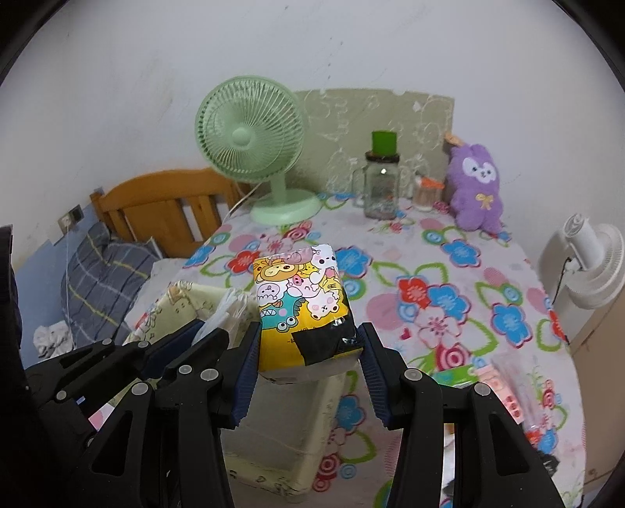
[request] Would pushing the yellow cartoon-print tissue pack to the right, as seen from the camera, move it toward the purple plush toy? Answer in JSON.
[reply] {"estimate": "yes"}
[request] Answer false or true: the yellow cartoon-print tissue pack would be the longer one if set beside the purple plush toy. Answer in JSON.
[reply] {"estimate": "false"}
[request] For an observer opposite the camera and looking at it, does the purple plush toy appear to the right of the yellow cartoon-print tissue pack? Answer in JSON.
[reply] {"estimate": "no"}
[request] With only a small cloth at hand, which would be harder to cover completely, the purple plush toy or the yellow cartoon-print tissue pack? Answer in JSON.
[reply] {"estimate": "the purple plush toy"}
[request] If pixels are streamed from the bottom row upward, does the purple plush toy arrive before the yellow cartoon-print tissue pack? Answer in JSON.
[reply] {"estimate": "no"}
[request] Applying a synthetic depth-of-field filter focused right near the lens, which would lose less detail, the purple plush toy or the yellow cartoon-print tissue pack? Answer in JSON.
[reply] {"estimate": "the yellow cartoon-print tissue pack"}
